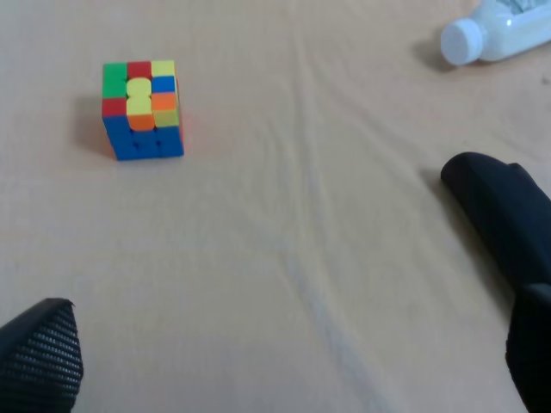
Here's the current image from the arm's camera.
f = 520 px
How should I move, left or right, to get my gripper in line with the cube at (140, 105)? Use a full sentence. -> To center on the cube at (140, 105), the arm must translate left.
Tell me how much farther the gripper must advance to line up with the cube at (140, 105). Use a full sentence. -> Depth-wise, along the approach, the cube at (140, 105) lies in front of the fingers by 30.5 cm.
